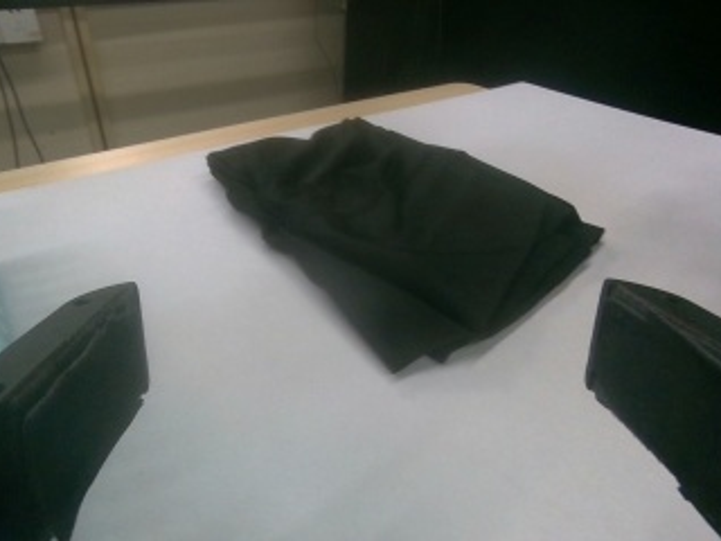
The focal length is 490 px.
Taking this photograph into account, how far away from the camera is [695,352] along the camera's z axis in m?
0.073

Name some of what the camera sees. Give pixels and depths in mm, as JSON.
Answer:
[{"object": "cloth", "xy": [411, 231], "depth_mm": 308}]

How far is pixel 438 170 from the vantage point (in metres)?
0.361

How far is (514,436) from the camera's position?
0.210 metres

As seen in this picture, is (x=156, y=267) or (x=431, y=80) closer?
(x=156, y=267)

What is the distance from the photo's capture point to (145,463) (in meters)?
0.183

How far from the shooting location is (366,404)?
21.6 cm

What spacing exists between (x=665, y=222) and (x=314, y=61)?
5.265 ft

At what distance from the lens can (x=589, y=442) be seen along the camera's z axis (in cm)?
21.0

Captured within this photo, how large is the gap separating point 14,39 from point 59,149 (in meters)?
0.291

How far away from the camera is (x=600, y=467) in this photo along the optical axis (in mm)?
201

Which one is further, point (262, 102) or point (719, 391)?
point (262, 102)

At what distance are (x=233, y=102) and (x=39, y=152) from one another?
2.042 ft

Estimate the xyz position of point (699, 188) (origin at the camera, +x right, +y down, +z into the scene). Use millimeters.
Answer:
(279, -68, 427)

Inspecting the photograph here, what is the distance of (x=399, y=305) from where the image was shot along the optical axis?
247 mm

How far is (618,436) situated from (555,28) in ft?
3.793

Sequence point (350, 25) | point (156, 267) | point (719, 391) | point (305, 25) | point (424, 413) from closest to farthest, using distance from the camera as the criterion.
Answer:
point (719, 391)
point (424, 413)
point (156, 267)
point (350, 25)
point (305, 25)

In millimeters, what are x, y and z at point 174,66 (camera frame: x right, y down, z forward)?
(-562, -616, 1429)
